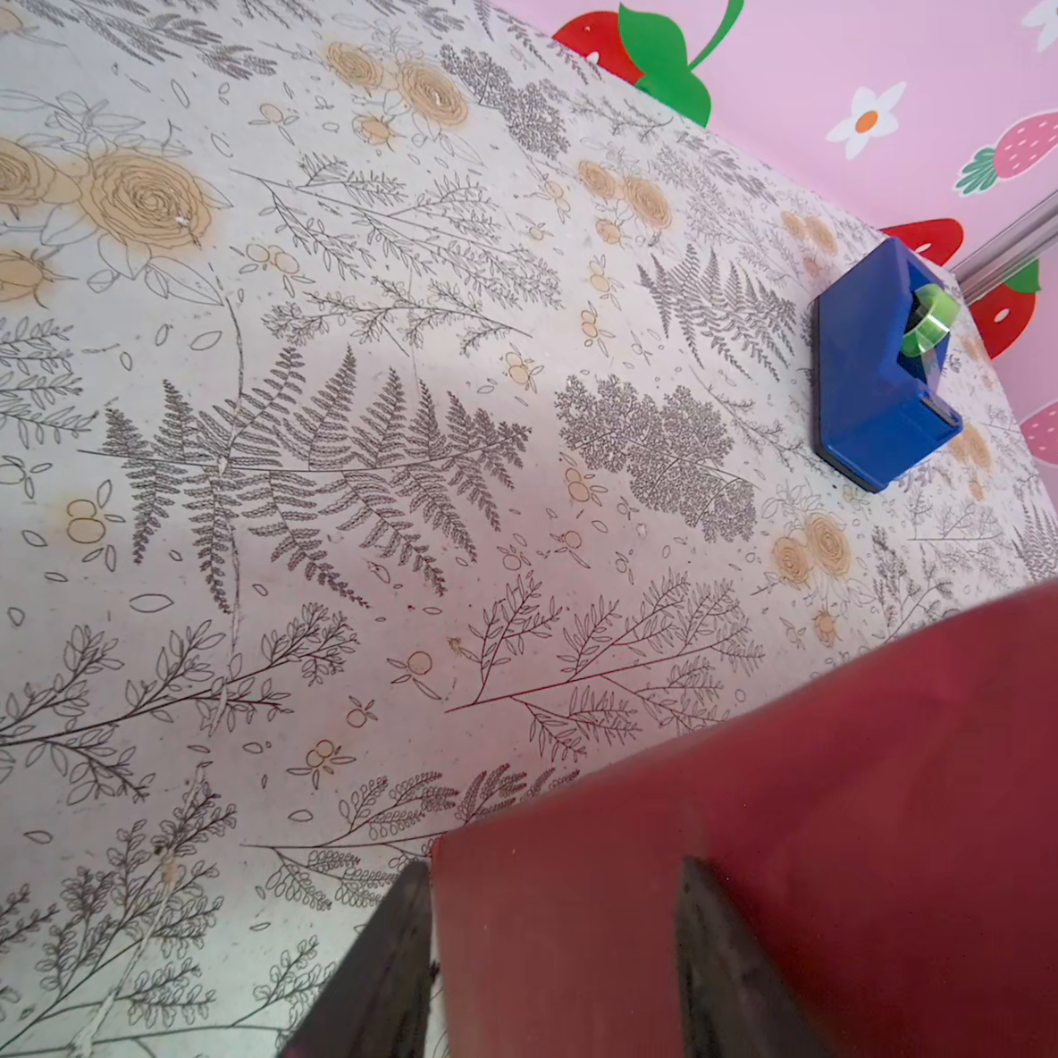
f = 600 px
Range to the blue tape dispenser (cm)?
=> 39.1
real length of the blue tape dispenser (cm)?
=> 16.6
